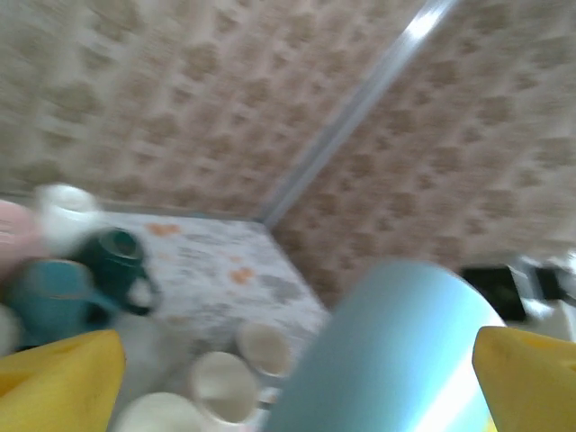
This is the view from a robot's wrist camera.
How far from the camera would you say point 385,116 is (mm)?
Estimated at 843 millimetres.
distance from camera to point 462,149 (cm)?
It's 74 centimetres away.
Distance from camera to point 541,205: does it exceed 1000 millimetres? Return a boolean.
false
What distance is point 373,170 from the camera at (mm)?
Estimated at 851 millimetres.
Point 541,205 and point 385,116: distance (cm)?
38 centimetres or so.
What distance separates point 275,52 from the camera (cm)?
63 centimetres.
